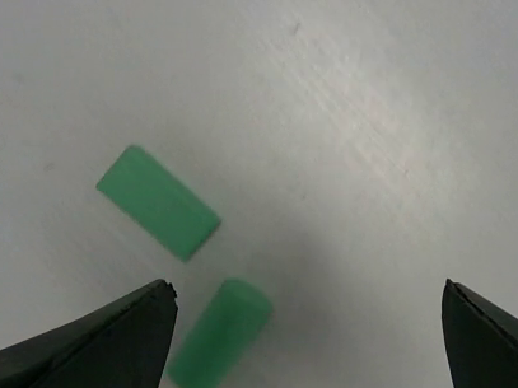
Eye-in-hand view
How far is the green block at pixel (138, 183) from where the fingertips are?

Approximately 15.0 centimetres

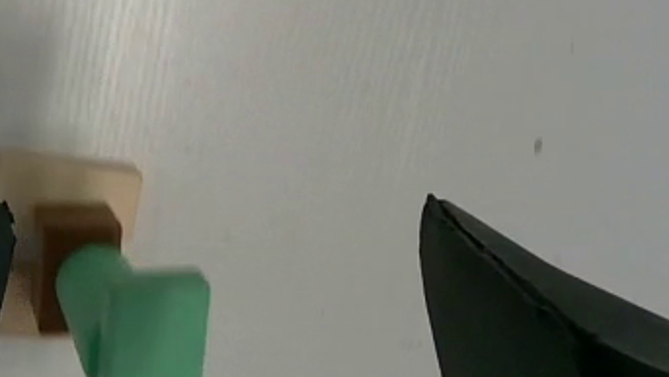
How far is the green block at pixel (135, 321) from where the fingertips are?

Approximately 8.5 centimetres

